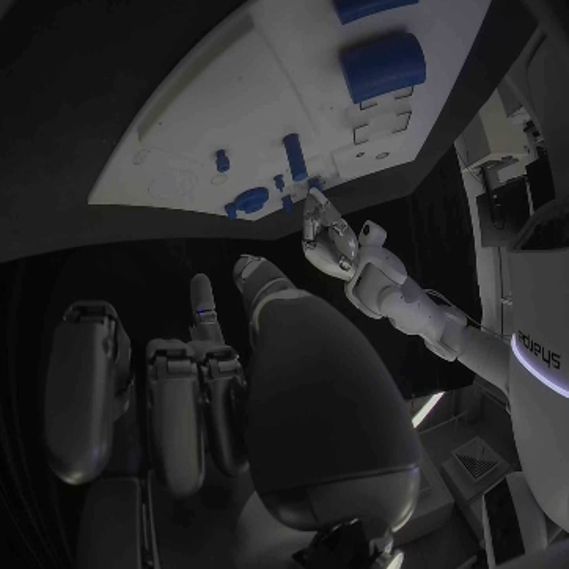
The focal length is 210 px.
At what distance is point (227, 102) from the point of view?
136 millimetres

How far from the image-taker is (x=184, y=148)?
163 millimetres

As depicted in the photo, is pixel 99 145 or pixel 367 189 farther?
pixel 367 189

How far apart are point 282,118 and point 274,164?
0.327 feet

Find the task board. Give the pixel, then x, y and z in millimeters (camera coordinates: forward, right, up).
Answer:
[197, 118], at (138, -62, 105)

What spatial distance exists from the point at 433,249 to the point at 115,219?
68.44 inches

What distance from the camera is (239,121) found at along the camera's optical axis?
16.2 cm

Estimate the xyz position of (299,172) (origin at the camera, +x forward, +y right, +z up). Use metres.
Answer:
(0.207, 0.017, 0.091)

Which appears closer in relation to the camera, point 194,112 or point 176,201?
point 194,112

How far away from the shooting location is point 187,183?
0.814ft

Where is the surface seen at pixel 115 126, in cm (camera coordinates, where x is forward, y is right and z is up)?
(12.1, -13.0, 10.9)

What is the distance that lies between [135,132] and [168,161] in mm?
56

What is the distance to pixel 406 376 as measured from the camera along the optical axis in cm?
144.4

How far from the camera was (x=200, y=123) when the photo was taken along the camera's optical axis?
0.144 metres

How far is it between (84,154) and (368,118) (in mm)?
276

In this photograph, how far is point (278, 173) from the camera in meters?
0.323

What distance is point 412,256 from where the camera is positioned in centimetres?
137.4

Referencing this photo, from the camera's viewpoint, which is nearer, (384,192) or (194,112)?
(194,112)
